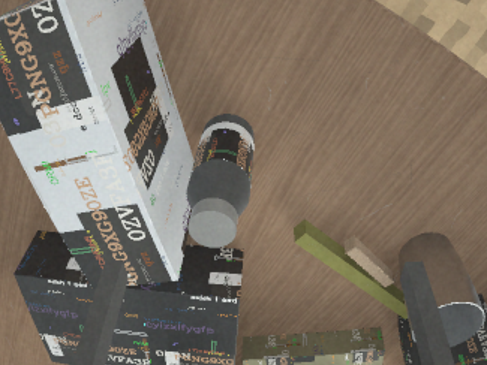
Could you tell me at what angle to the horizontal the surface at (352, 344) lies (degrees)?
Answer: 89 deg
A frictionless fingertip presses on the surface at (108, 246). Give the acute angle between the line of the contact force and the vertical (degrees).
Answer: 0 deg
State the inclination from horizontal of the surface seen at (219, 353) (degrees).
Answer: 0 deg
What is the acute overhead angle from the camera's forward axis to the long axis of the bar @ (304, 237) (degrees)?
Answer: 55 deg
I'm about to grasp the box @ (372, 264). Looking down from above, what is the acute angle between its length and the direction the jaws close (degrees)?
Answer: 46 deg
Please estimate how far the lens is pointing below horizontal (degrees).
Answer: 55 deg
